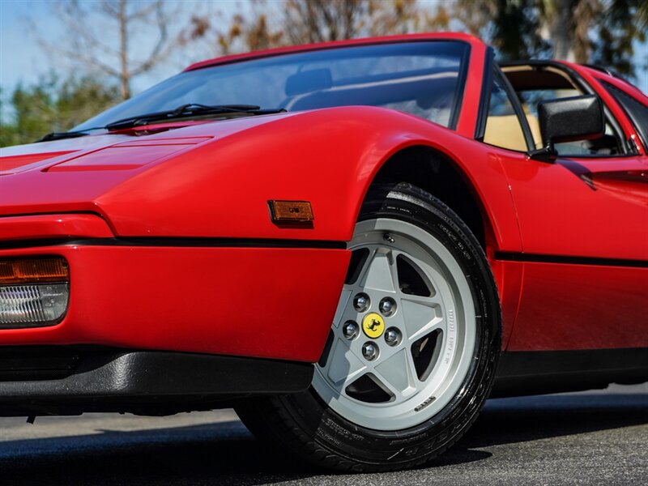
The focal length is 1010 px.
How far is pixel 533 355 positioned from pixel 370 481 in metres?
0.95

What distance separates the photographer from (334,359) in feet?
8.75

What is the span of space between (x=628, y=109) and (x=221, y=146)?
2500 millimetres

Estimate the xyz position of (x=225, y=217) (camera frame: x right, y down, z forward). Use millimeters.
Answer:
(-224, -58, 2295)

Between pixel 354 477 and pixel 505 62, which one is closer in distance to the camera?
pixel 354 477

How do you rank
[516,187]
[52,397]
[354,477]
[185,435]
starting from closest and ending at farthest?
1. [52,397]
2. [354,477]
3. [516,187]
4. [185,435]

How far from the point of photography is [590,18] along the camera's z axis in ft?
59.6

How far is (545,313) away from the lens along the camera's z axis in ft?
10.7

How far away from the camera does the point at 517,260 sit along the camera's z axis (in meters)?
3.09

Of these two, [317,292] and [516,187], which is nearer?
[317,292]

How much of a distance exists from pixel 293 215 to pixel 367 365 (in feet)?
1.77

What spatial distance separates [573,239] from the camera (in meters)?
3.31

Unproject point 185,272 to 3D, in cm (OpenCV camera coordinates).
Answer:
(-30, 7, 222)

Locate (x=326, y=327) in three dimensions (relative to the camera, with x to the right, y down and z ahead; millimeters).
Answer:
(5, 210, 2502)

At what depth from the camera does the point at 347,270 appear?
8.89ft

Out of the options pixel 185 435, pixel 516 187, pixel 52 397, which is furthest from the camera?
pixel 185 435

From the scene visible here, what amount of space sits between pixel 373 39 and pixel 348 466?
78.0 inches

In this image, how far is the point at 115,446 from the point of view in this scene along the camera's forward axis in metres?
3.71

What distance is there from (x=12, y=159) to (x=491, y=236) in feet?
4.57

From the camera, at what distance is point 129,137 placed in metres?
2.87

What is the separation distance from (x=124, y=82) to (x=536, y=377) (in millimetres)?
17943

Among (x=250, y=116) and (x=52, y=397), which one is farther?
(x=250, y=116)

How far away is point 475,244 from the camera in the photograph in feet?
9.45
